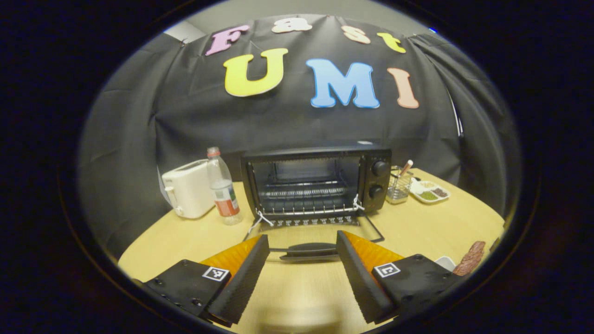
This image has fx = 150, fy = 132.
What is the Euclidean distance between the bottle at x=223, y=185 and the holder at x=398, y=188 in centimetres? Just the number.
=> 52.0
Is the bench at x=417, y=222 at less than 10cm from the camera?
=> no
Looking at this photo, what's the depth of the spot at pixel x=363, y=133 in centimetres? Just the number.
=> 66.7
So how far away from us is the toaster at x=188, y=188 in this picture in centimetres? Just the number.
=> 35.6
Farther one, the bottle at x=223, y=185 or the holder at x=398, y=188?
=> holder
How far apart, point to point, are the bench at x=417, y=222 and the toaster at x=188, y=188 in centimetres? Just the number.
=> 66.6
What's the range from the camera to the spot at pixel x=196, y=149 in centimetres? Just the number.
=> 66.3
